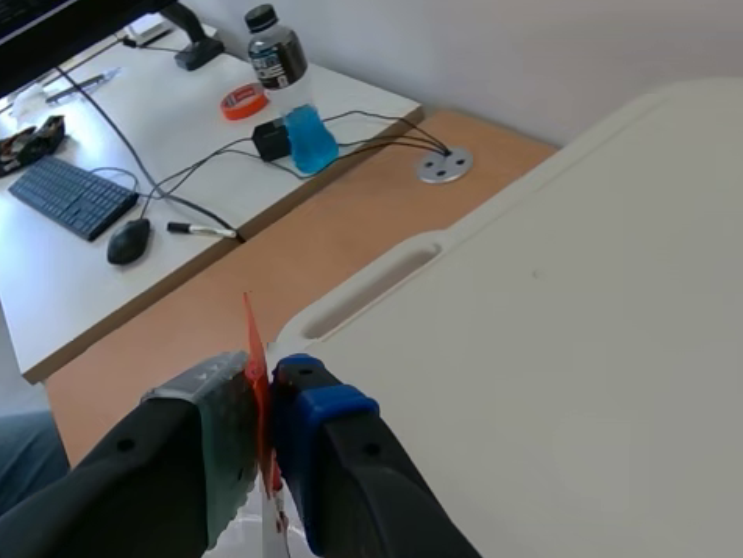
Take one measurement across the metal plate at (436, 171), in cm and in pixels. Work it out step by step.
Real size ~ 7.3 cm
Edge pixels: (417, 173), (472, 159)
Apparent size = sqrt((472 - 417)**2 + (173 - 159)**2) = 57 px
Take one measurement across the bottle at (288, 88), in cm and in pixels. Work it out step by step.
Real size ~ 5.6 cm
Edge pixels: (269, 97), (308, 80)
Apparent size = sqrt((308 - 269)**2 + (97 - 80)**2) = 43 px
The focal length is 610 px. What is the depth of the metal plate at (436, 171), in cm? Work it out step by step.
Distance = focal length * real size / apparent size = 610 * 7.3 / 57 = 78.1 cm
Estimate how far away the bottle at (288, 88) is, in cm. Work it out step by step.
Distance = focal length * real size / apparent size = 610 * 5.6 / 43 = 79.4 cm
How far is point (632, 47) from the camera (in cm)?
58.9
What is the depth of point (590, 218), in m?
0.353
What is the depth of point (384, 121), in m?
0.912
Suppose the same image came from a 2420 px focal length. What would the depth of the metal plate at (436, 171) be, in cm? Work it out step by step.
Distance = focal length * real size / apparent size = 2420 * 7.3 / 57 = 309.9 cm
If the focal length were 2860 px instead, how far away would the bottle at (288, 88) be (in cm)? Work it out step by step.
Distance = focal length * real size / apparent size = 2860 * 5.6 / 43 = 372.5 cm
